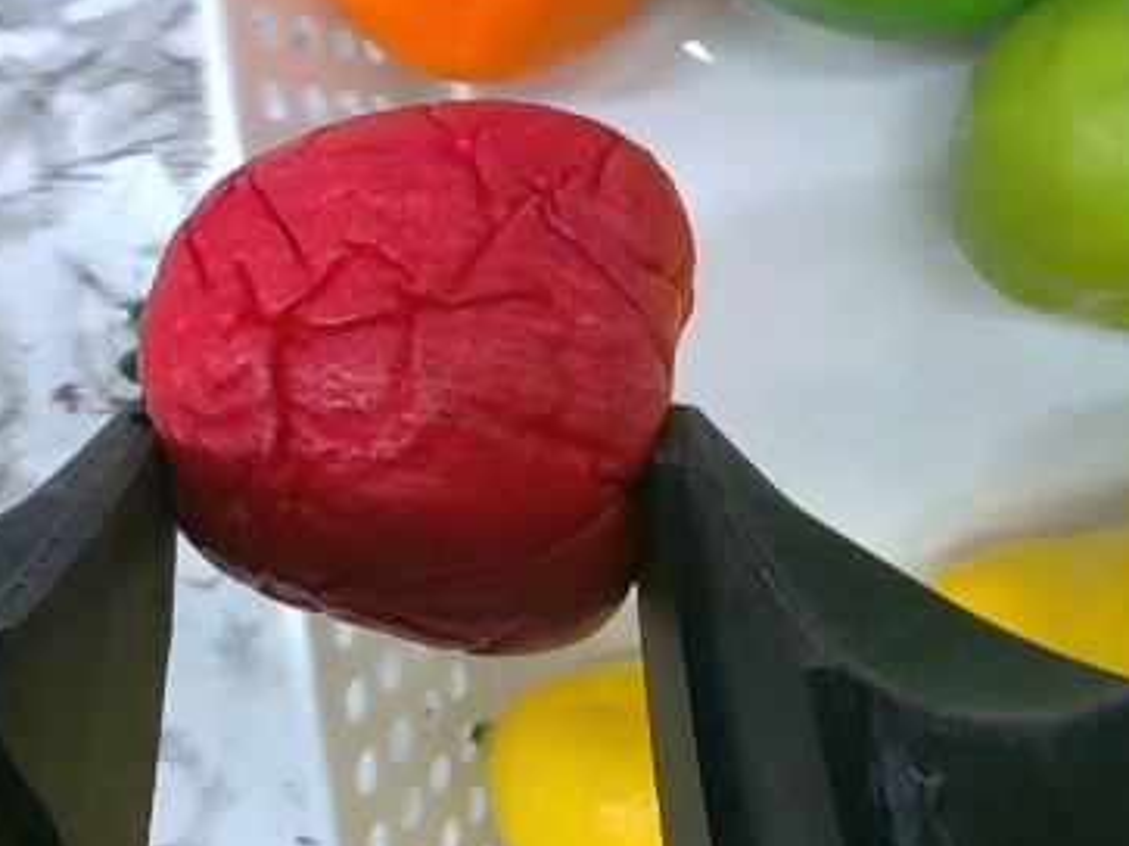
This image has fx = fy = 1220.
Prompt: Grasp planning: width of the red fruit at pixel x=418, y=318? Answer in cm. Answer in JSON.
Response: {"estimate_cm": 5.6}

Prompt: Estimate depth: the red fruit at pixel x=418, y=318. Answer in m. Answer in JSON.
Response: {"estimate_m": 0.120}

